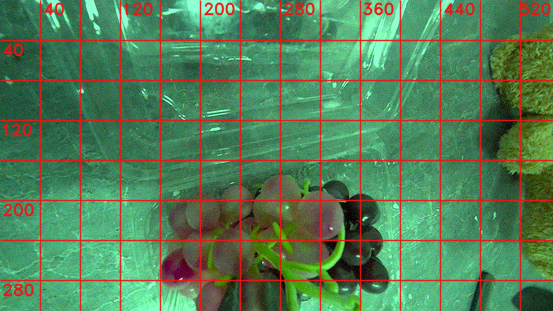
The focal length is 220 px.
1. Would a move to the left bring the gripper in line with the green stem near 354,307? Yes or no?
no
